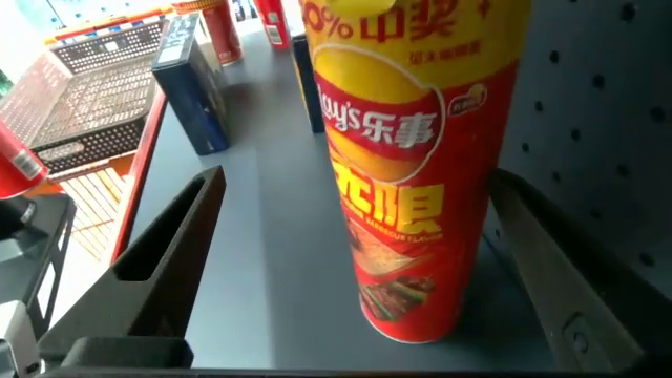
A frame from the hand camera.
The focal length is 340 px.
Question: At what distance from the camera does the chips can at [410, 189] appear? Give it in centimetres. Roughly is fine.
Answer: 12 cm from the camera.

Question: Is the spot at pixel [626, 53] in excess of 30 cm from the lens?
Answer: nope

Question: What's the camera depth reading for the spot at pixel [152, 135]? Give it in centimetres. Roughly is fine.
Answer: About 43 cm from the camera.

